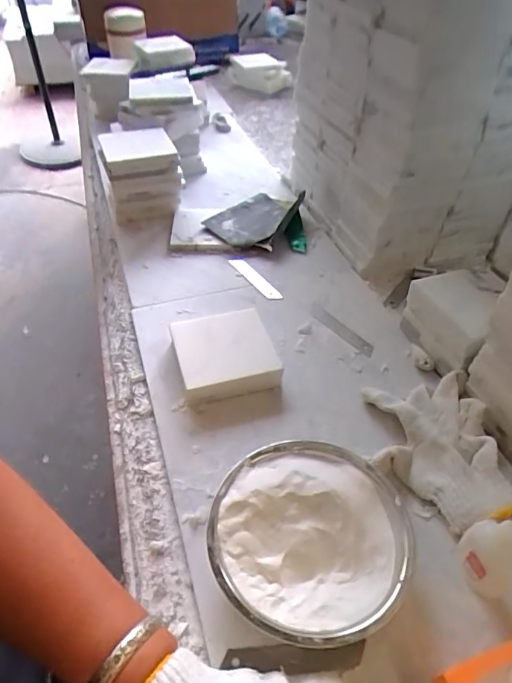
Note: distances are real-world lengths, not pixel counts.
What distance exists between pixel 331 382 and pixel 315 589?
220 mm

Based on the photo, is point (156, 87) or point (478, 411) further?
point (156, 87)

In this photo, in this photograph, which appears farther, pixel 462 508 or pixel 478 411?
pixel 478 411

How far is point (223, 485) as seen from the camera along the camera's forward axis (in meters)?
0.386

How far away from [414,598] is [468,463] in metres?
0.127

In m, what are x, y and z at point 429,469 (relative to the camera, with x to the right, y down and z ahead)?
(0.154, 0.115, 0.428)

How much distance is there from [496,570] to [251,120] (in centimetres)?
95.9

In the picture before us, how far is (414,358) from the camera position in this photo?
53.5 centimetres

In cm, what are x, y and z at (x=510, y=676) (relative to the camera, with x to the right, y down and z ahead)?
(16.0, 21.1, 30.2)

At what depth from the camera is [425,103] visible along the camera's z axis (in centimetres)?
50.6

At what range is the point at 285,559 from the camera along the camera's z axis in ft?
1.179

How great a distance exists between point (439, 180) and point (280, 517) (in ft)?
1.417

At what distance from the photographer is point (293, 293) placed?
0.627 m

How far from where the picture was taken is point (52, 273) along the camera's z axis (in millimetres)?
1879

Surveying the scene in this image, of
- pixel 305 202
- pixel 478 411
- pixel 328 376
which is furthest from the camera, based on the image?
pixel 305 202

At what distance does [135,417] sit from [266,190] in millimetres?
488

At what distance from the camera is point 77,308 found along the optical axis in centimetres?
169.6

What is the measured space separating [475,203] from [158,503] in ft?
1.729

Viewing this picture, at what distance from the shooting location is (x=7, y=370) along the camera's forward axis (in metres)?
1.708

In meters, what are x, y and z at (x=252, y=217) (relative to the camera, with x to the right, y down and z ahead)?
(-0.005, -0.190, 0.734)

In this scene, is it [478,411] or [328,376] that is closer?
[478,411]

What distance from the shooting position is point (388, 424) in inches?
18.95

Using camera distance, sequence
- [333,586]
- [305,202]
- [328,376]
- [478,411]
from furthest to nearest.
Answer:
[305,202], [328,376], [478,411], [333,586]
